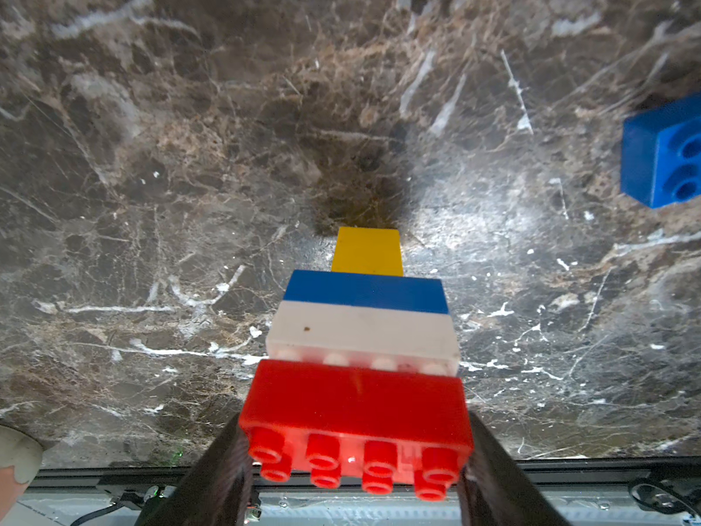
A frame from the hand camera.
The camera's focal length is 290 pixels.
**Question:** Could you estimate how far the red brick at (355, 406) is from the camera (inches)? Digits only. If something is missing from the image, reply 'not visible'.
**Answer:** 3.3

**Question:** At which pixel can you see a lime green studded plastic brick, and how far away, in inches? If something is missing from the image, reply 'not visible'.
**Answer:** not visible

